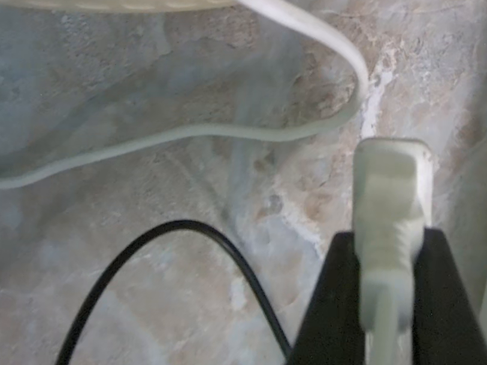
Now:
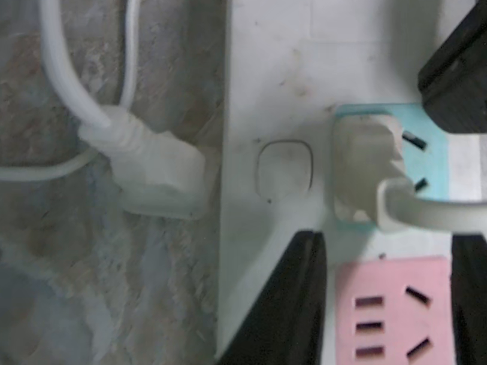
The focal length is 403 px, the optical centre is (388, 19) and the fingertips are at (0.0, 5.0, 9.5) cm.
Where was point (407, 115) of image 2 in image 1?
out of view
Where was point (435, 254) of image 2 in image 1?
out of view
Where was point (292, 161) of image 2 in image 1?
out of view
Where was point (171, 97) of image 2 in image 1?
[449, 109]
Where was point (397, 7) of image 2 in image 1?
out of view
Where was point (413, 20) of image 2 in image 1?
out of view
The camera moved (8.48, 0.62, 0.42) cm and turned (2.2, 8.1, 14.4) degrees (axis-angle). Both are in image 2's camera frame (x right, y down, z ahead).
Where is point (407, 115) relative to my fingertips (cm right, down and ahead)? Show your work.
In image 1: out of view, so can't triangulate
Depth by eye ≈ 12.2 cm
Right of the camera ≈ 0.6 cm
Down from the camera ≈ 2.7 cm
Offset = (right, down, depth) − fingertips = (0.6, 2.7, 12.2) − (0.0, 5.0, 9.5) = (0.6, -2.3, 2.7) cm
Between the fingers? no
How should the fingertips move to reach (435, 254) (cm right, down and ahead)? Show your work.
In image 1: out of view, so can't triangulate
Depth by eye ≈ 11.7 cm
Right of the camera ≈ 1.4 cm
Down from the camera ≈ 6.4 cm
Offset = (right, down, depth) − fingertips = (1.4, 6.4, 11.7) − (0.0, 5.0, 9.5) = (1.4, 1.4, 2.2) cm
Between the fingers? no
